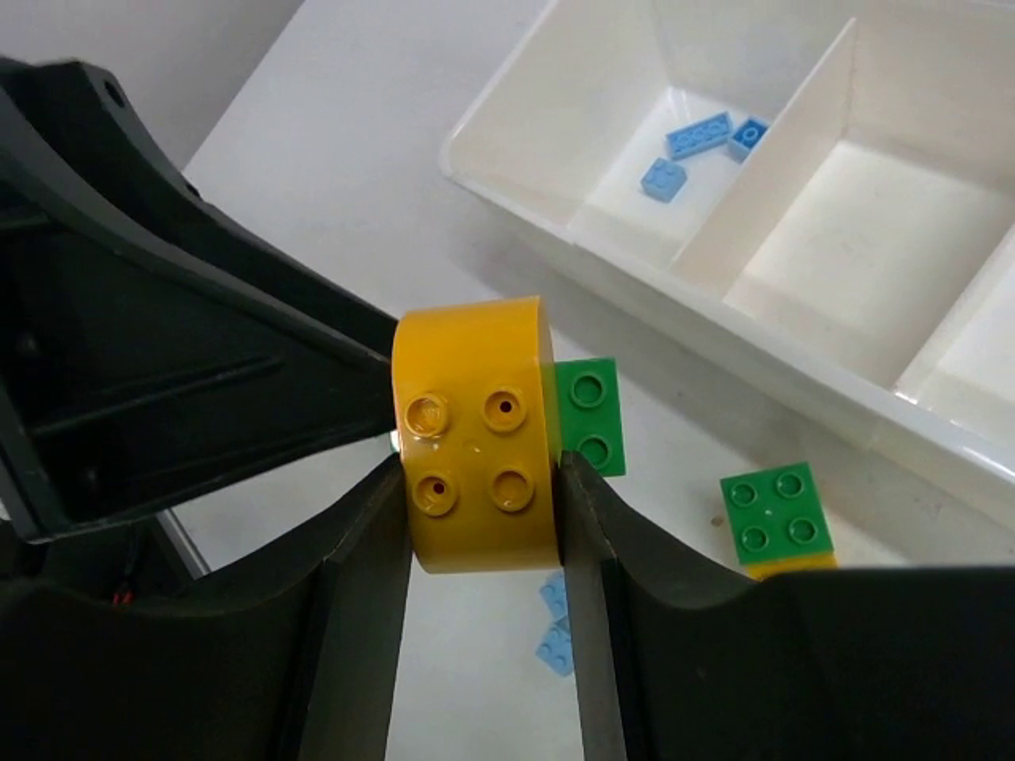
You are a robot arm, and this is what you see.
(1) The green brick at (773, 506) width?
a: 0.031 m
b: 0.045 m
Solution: a
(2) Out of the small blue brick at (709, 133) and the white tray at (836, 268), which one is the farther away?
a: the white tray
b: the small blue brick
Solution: b
